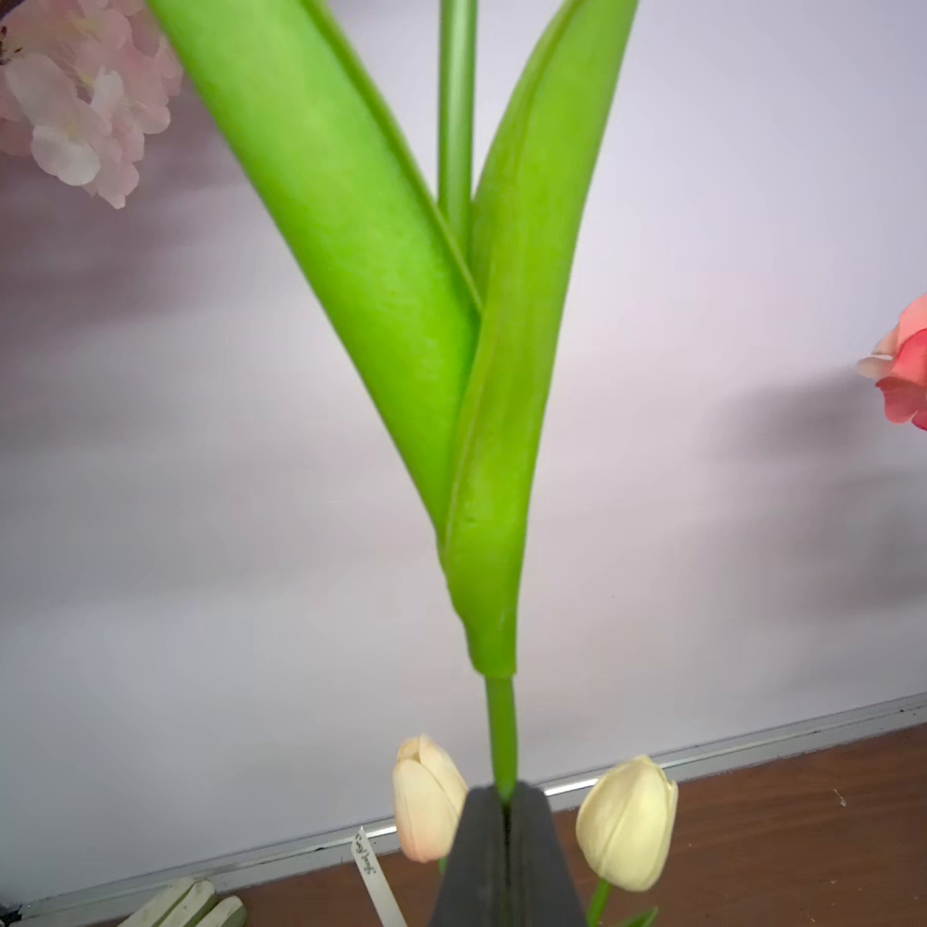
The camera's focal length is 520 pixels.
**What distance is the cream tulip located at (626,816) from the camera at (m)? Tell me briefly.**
The depth of the cream tulip located at (626,816) is 0.187 meters.

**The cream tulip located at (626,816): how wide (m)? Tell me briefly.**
The span of the cream tulip located at (626,816) from edge to edge is 0.033 meters.

